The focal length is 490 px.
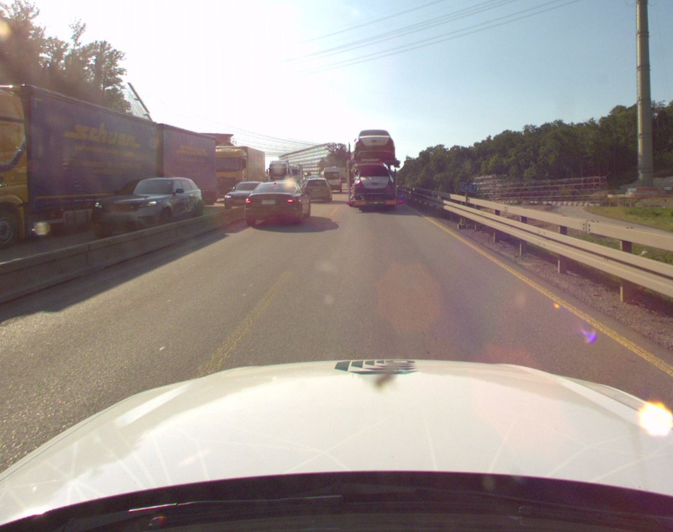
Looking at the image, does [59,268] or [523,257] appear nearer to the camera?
[59,268]

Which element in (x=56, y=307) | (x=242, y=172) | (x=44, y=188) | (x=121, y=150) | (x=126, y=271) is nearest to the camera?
(x=56, y=307)

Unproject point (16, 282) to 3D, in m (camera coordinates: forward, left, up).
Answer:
(6.98, 4.25, -0.16)

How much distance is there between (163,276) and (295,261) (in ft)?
7.52

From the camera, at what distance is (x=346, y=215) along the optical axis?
65.8ft

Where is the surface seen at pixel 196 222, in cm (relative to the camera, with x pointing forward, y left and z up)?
(1395, 387, 126)

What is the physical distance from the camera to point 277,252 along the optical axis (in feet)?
34.0

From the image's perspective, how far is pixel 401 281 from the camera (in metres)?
7.39

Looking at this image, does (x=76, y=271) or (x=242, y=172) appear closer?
(x=76, y=271)

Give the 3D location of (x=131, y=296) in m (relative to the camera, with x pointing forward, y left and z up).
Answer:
(6.83, 2.68, -0.35)

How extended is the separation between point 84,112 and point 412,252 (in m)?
11.3

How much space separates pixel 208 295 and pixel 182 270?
7.41 ft

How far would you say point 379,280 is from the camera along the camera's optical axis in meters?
7.58

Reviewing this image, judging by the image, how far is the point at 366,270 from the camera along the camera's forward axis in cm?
826

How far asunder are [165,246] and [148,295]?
5170mm

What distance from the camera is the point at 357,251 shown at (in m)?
10.5

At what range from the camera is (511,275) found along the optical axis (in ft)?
24.6

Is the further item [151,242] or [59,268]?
[151,242]

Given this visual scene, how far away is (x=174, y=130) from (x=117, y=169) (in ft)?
18.3

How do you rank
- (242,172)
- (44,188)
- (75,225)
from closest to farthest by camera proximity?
(44,188) < (75,225) < (242,172)

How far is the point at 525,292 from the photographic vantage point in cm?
646

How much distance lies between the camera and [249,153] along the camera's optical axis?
36.5 metres

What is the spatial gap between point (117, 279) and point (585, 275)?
24.3ft
